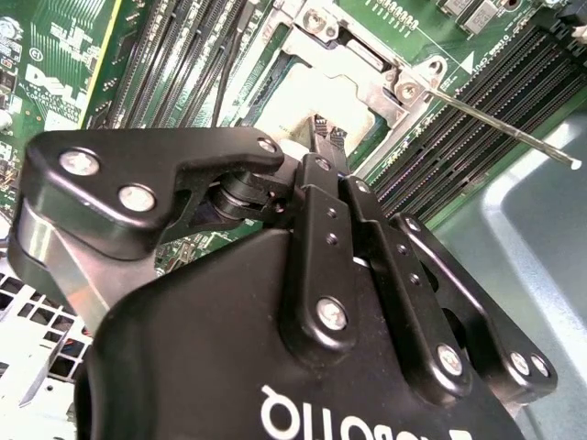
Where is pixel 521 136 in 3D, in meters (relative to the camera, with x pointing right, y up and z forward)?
(0.066, 0.024, 0.104)

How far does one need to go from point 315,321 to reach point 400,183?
128 millimetres

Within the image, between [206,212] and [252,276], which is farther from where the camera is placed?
[206,212]

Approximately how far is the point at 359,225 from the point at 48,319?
0.751ft

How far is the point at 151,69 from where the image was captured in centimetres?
14.6

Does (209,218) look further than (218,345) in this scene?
Yes

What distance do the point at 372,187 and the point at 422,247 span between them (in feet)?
0.217

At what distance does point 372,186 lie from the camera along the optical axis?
180mm

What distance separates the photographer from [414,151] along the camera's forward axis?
0.168 meters

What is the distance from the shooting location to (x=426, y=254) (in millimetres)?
118

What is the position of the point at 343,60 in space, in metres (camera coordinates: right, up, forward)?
(0.020, 0.061, 0.139)

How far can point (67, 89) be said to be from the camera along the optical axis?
156 mm

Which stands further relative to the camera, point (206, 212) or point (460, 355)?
point (206, 212)

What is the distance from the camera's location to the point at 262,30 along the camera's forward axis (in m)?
0.139

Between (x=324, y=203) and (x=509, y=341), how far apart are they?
0.201ft

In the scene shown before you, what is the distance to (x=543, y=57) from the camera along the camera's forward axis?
13.9 centimetres

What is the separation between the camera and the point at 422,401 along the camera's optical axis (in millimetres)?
71

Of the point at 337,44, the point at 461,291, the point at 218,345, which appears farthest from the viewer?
the point at 337,44

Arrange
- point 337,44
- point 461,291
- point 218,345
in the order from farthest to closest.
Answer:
point 337,44 > point 461,291 > point 218,345

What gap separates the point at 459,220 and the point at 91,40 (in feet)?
0.610

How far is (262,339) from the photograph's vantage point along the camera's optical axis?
6.6 centimetres

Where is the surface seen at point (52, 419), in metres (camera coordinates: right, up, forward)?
(-0.115, -0.097, 0.173)

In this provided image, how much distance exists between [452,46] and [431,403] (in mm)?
130
